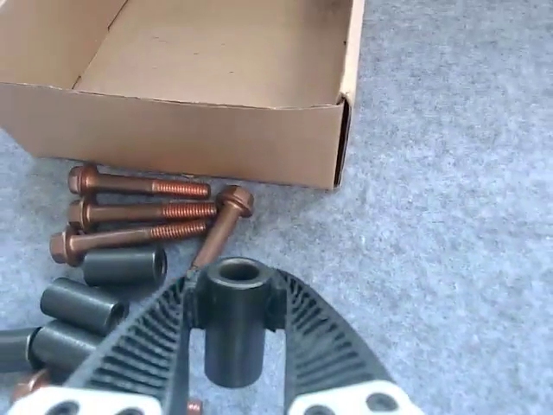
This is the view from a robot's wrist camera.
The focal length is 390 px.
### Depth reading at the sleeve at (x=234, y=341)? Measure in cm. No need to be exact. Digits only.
11

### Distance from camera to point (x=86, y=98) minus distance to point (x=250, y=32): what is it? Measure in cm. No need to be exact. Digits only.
-11

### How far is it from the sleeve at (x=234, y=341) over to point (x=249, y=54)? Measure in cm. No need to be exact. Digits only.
21

